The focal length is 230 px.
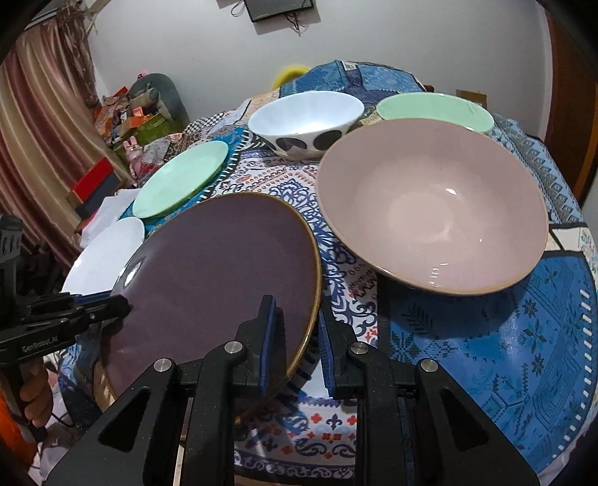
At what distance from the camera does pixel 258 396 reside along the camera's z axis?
65 mm

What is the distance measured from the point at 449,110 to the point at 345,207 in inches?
9.55

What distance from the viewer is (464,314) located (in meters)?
0.100

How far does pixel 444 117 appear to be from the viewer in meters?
0.220

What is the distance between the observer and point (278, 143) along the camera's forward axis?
0.762 feet

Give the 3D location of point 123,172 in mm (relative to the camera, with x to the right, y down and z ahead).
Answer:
(-1313, -593, 1368)

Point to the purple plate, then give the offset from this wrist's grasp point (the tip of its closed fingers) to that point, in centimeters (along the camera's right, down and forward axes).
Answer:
[216,276], offset (-5.5, -1.6, 2.8)

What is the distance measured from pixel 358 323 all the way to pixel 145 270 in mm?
184

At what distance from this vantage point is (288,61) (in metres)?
1.153

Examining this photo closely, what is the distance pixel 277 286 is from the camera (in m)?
0.133

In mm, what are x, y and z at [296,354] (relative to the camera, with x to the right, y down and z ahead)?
(2, 50, 102)

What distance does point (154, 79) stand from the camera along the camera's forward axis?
1.170 metres

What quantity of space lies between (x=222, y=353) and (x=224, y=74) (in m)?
1.795

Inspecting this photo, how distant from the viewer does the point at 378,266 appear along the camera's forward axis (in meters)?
0.093

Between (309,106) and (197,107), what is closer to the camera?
(309,106)

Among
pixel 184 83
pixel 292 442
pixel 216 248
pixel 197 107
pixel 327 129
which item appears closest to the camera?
pixel 292 442

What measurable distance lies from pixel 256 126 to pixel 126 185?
3.718ft

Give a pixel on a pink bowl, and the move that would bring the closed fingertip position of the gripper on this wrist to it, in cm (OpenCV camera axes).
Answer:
[433,206], offset (11.2, -7.0, 2.9)

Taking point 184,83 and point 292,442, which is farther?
point 184,83

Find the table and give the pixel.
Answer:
[504,354]
